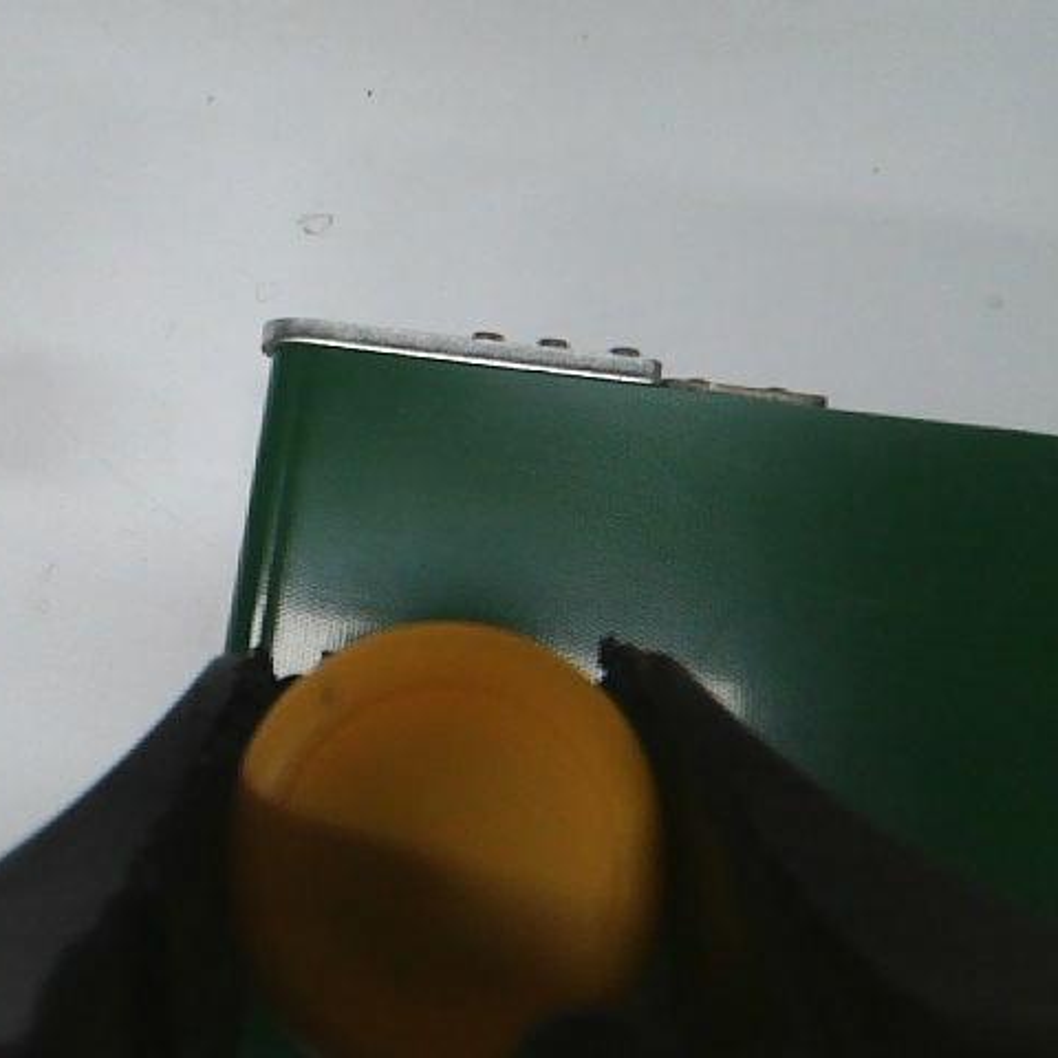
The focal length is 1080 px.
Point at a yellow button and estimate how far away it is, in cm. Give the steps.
Pixel: (446, 814)
Edges: (234, 840), (662, 840)
Size in the image = 662 - 234 = 428 px
True size ~ 3.9 cm
Depth = focal length * true size / size in the image = 1080 * 3.9 / 428 = 9.8 cm
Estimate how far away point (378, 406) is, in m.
0.216
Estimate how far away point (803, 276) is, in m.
0.289
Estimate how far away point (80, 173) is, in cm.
30.0
